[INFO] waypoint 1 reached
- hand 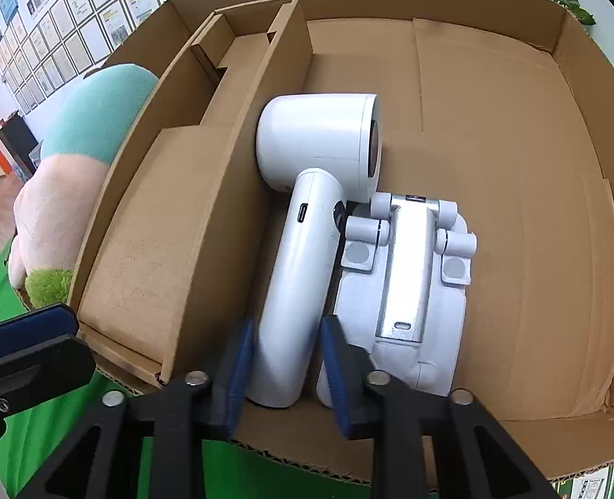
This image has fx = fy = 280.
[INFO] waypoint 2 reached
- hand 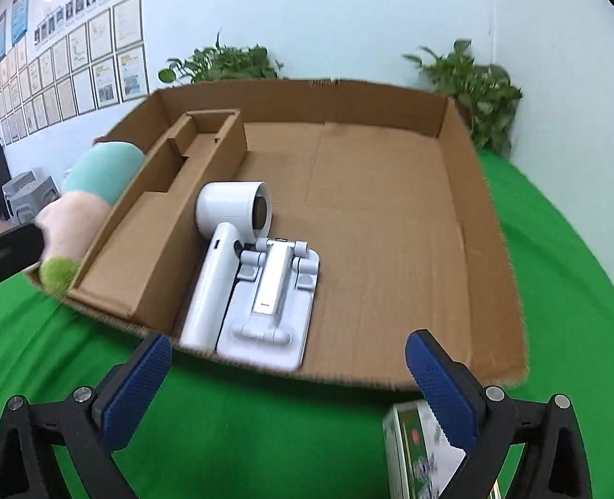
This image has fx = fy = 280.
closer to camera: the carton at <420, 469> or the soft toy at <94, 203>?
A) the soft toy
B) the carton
B) the carton
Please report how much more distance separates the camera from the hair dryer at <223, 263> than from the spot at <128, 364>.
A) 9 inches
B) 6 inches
B) 6 inches
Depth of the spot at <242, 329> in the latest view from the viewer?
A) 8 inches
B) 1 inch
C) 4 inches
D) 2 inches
A) 8 inches
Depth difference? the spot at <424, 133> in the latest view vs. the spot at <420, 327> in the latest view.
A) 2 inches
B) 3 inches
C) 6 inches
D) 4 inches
C) 6 inches
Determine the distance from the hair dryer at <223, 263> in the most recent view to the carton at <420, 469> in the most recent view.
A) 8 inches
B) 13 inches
A) 8 inches
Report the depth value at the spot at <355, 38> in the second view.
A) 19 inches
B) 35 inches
B) 35 inches
